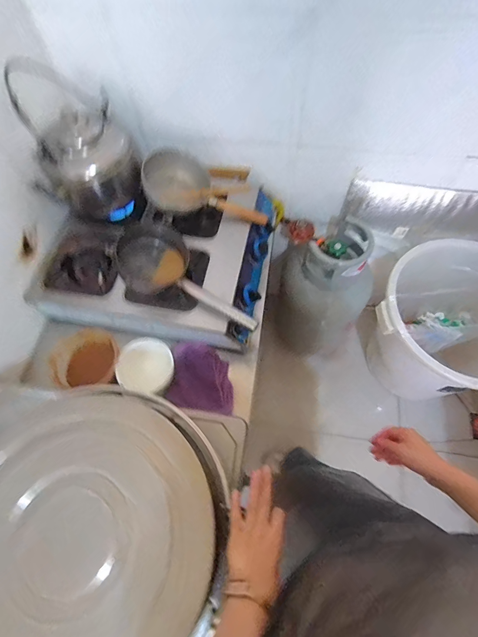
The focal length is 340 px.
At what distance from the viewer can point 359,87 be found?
0.817 meters

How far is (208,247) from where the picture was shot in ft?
2.867

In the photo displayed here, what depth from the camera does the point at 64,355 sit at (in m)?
0.842

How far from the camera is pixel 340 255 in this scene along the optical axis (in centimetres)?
100.4

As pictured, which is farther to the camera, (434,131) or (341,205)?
(341,205)

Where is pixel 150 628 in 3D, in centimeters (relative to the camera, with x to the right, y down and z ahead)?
(-11.8, 41.4, 45.4)

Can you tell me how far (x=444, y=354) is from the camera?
1187 millimetres

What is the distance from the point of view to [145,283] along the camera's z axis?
0.793 metres

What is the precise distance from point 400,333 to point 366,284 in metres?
0.196

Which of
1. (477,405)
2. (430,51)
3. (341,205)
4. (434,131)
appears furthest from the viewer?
(477,405)

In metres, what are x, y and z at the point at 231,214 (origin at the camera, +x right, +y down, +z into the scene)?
(-0.020, -0.275, 0.899)

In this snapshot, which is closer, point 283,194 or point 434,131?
point 434,131

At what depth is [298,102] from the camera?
84.7 cm

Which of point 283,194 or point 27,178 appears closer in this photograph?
point 27,178

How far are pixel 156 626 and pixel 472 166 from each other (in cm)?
123.7

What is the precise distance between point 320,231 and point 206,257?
470 mm

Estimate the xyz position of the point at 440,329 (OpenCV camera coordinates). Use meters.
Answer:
(0.651, 0.034, 1.099)

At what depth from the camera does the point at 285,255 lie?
129.5 centimetres

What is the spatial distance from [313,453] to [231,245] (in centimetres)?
89.7

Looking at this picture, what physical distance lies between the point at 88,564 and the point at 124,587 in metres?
0.059

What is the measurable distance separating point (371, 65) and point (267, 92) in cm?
24.3

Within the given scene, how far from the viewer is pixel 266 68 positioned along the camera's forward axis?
0.801 m

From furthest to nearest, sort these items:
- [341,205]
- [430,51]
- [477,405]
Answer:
[477,405] > [341,205] > [430,51]
